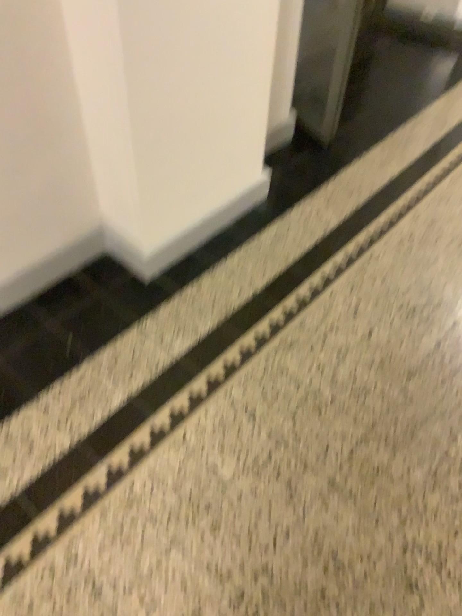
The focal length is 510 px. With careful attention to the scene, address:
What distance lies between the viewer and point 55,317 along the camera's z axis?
1763mm

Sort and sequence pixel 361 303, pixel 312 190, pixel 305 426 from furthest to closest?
pixel 312 190 > pixel 361 303 > pixel 305 426

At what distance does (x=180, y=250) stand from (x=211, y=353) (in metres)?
0.42

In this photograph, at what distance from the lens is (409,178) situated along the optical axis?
226 cm

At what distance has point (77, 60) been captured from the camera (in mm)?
1380

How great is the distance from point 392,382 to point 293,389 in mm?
318

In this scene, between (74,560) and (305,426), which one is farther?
(305,426)

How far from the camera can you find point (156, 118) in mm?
1533

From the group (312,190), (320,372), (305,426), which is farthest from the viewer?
(312,190)

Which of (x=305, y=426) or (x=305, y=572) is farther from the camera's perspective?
(x=305, y=426)

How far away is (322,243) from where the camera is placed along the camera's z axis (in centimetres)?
200

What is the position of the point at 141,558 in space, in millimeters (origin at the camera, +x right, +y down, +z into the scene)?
(-231, 674, 1337)

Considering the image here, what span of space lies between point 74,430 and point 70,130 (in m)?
0.92

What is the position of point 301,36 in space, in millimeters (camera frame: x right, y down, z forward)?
(319, -1198, 2297)

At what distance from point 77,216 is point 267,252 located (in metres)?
0.78

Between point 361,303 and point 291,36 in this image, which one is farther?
point 291,36

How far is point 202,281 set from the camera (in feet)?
6.38

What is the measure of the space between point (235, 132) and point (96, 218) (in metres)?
0.60

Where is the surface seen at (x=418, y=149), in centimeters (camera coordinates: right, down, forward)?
(85, -69, 229)

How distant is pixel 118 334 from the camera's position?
1.75 meters

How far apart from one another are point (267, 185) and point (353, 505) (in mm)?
1310

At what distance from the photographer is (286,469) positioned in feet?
4.71

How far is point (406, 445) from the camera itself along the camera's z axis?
148 centimetres
